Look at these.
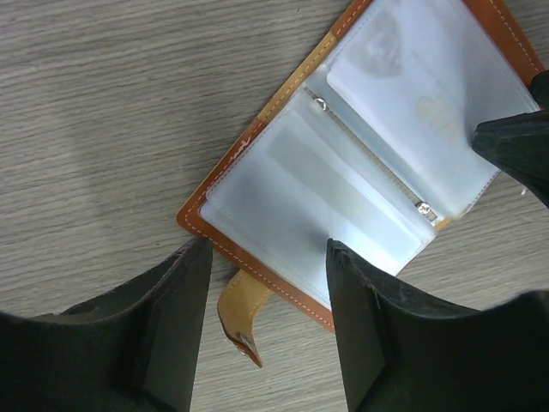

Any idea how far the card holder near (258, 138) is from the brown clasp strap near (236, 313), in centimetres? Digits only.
7.8
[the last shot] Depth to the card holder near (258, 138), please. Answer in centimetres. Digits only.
14.0
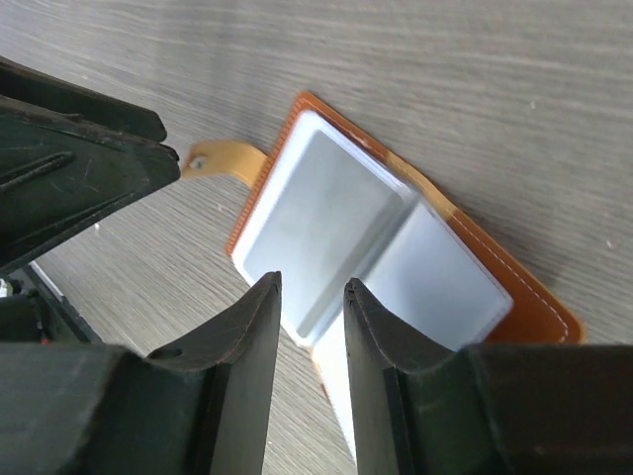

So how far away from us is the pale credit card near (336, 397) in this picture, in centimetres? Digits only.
17.8
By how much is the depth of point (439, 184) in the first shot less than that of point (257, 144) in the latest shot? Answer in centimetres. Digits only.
6.1
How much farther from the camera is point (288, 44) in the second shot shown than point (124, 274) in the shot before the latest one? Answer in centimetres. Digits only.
3.8
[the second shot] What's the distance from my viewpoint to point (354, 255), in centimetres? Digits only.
16.6
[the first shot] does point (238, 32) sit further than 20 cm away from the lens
no
